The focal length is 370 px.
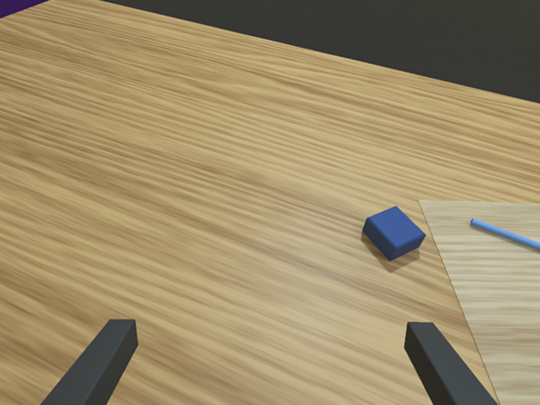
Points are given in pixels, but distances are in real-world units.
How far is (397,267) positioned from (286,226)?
101mm

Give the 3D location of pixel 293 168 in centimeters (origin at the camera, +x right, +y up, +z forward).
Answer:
(2.5, 3.6, 38.7)

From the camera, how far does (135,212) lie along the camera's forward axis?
0.333 meters

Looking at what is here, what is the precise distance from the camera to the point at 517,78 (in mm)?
2090

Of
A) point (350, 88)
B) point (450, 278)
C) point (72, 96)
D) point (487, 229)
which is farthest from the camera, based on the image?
point (350, 88)

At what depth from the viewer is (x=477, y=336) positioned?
0.268 meters

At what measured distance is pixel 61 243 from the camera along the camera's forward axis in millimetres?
305

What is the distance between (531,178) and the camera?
0.397 metres

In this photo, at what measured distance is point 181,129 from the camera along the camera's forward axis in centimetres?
42.4

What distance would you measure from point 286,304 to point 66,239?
0.629ft

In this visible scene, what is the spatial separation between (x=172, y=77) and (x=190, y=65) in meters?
0.042

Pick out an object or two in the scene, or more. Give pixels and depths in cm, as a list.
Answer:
- block [393,232]: 30.7 cm

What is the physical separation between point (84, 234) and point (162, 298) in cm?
9.7

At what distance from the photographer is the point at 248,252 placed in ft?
1.015

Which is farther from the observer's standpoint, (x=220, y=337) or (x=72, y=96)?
(x=72, y=96)

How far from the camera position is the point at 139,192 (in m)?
0.351

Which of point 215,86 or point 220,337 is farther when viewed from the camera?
point 215,86

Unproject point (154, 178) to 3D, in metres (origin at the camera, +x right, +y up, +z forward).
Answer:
(-0.116, 0.024, 0.366)
